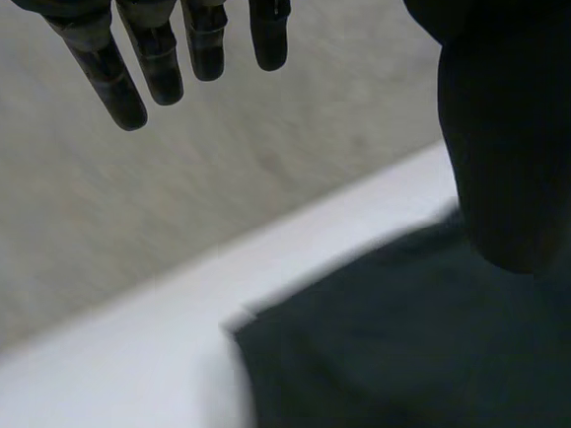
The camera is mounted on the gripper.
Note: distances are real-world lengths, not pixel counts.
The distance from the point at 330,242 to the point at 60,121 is 45.2 cm.
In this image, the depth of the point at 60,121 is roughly 58.6 cm.
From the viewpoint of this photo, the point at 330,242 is 58.6 cm away.
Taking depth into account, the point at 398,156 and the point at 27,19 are 66.4 cm apart.
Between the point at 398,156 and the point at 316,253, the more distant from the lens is the point at 398,156.
